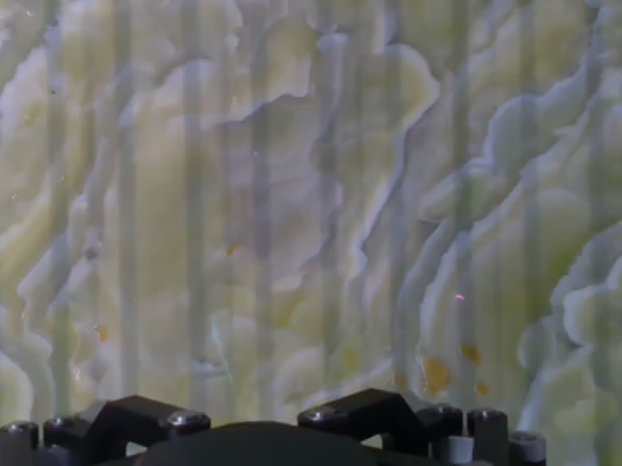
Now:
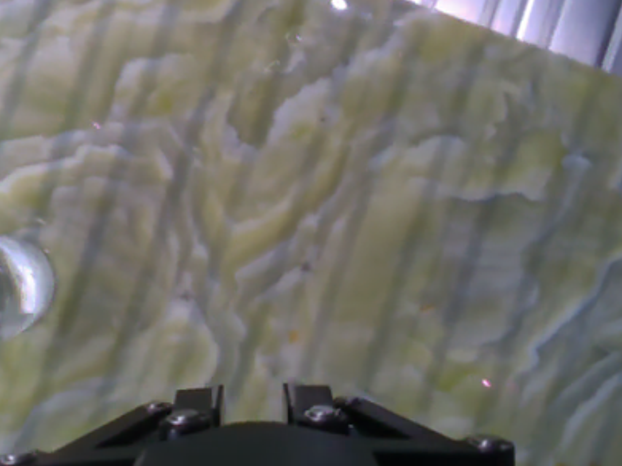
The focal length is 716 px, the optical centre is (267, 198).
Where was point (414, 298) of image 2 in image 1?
[217, 243]
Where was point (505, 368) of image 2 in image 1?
[335, 279]
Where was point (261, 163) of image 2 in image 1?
[3, 161]
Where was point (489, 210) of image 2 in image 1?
[262, 123]
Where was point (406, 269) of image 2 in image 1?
[198, 216]
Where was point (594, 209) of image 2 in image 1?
[368, 82]
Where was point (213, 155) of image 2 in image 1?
out of view
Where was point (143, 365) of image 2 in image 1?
out of view
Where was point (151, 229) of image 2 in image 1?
out of view
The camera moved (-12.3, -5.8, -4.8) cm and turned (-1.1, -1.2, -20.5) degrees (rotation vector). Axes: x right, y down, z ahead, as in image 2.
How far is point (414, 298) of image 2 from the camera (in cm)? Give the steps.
Match in image 1: (217, 243)
Lens distortion: small
With the camera's turn undone = (217, 243) rotated by (1.1, 1.2, 20.5) degrees = (222, 212)
Parallax in x = 222 - 414 = -192 px
Pixels from centre = 222 - 267 = -45 px
Depth = (focal length * move right - pixels from centre * move ahead) / parallax = (716 * (-12.3) - (-45) * (-4.8)) / (-192) = (-8806.8 - 216) / (-192) = -9022.8 / (-192) = 47.0 cm
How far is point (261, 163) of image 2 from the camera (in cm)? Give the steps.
Match in image 1: (3, 161)
Lens distortion: small
With the camera's turn undone = (3, 161) rotated by (1.1, 1.2, 20.5) degrees = (51, 61)
Parallax in x = 51 - 261 = -210 px
Pixels from centre = 51 - 267 = -216 px
Depth = (focal length * move right - pixels from centre * move ahead) / parallax = (716 * (-12.3) - (-216) * (-4.8)) / (-210) = (-8806.8 - 1036.8) / (-210) = -9843.6 / (-210) = 46.9 cm
